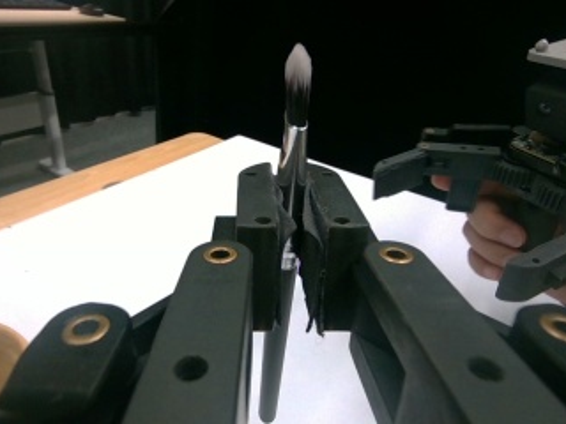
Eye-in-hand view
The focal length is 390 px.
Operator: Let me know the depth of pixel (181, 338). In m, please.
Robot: 0.055 meters.
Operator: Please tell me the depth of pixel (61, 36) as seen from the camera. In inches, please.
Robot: 43.0 inches.
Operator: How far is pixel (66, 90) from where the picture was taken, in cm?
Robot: 211.4 centimeters.
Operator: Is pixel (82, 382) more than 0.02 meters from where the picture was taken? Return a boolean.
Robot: True
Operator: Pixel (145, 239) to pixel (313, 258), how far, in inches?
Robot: 13.3 inches.
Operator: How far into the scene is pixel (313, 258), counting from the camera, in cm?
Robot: 9.3 centimeters.
